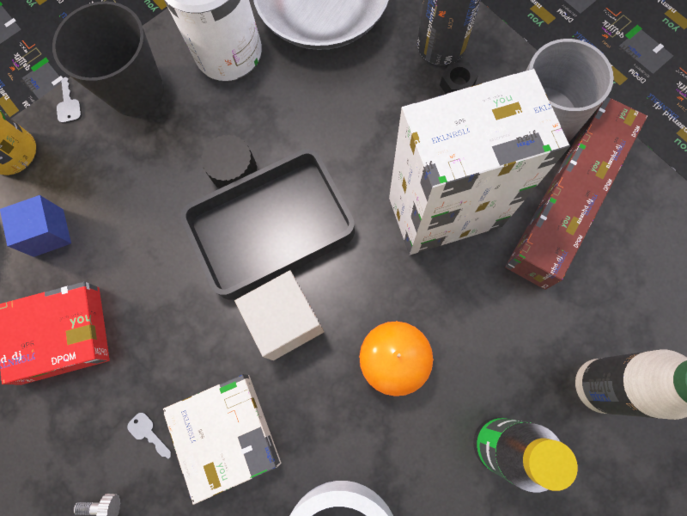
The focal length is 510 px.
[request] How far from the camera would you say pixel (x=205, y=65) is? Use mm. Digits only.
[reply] 525
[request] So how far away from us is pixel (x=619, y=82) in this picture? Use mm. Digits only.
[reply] 1318
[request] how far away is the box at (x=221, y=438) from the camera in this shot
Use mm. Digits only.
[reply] 431
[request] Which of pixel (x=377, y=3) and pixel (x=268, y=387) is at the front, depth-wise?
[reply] pixel (x=268, y=387)
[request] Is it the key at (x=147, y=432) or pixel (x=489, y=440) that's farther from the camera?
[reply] key at (x=147, y=432)
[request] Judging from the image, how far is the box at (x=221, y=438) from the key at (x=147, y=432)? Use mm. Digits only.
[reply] 77
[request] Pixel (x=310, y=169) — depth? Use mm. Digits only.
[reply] 517
